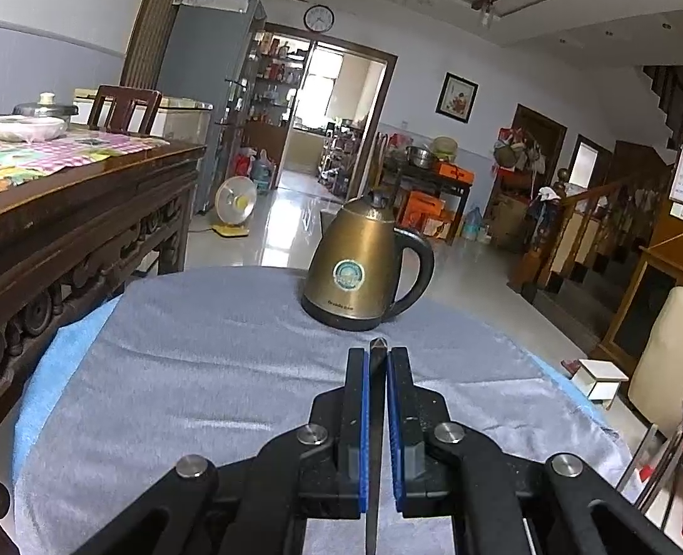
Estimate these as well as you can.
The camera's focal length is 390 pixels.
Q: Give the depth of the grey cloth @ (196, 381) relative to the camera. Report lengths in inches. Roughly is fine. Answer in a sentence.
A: From the lens, the grey cloth @ (196, 381) is about 17 in away.
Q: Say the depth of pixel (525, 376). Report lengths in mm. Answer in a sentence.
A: The range from the camera to pixel (525, 376) is 631 mm.
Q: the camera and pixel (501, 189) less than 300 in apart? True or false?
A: true
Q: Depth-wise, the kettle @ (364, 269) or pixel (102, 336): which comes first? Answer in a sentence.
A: In the comparison between the kettle @ (364, 269) and pixel (102, 336), the closer to the camera is pixel (102, 336).
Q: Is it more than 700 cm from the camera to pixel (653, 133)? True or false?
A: false
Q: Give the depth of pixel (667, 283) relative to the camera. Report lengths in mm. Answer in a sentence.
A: The distance between the lens and pixel (667, 283) is 1644 mm.
